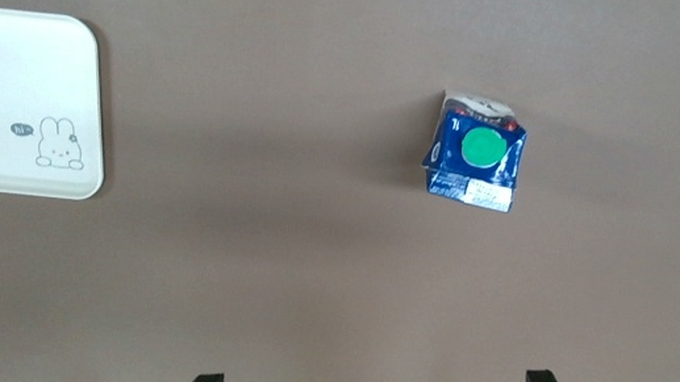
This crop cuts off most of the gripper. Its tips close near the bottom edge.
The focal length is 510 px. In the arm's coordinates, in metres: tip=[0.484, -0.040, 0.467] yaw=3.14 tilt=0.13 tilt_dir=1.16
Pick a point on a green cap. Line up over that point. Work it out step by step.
Green cap: at (483, 145)
Going straight down, the gripper lands at: (416, 154)
Gap right in the image: about 0.061 m
Gap up in the image: about 0.038 m
Image right, in the arm's axes = (cos(yaw), sin(yaw)) = (cos(3.14), sin(3.14)) = (-1.000, 0.002)
Image up, in the arm's axes = (-sin(yaw), cos(yaw)) = (-0.002, -1.000)
Move = gap right * image right + gap up * image up = 0.061 * (-1.000, 0.002) + 0.038 * (-0.002, -1.000) = (-0.061, -0.038) m
Goal = tip + move = (0.484, -0.040) + (-0.061, -0.038) = (0.423, -0.078) m
Length of the move = sqrt((-0.061)^2 + (-0.038)^2) = 0.072 m
Lined up before the move (within 0.02 m)? 0.072 >= 0.02, so no
